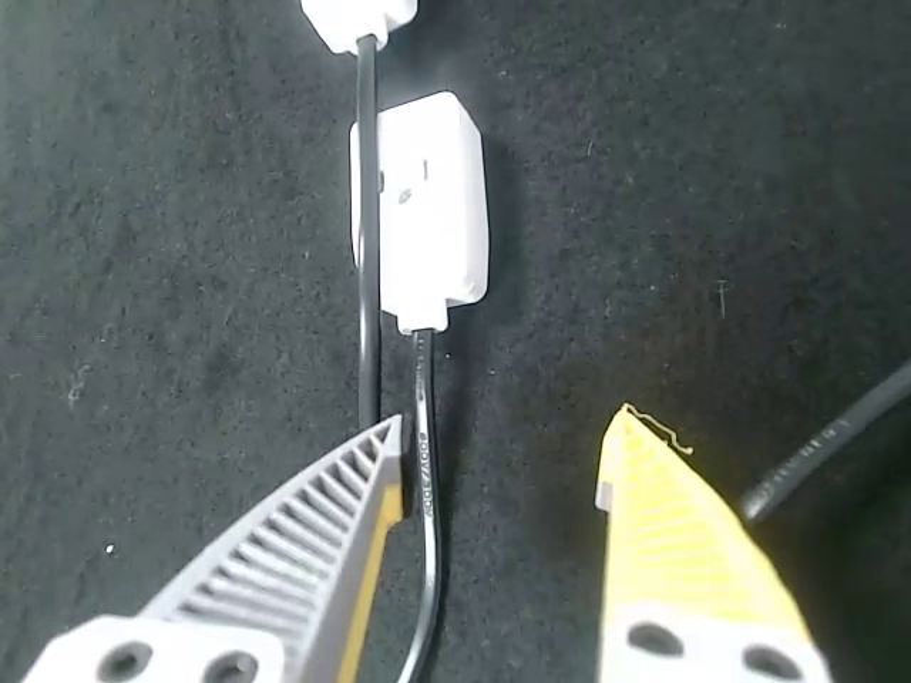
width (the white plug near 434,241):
0.026 meters
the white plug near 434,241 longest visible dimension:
0.056 meters
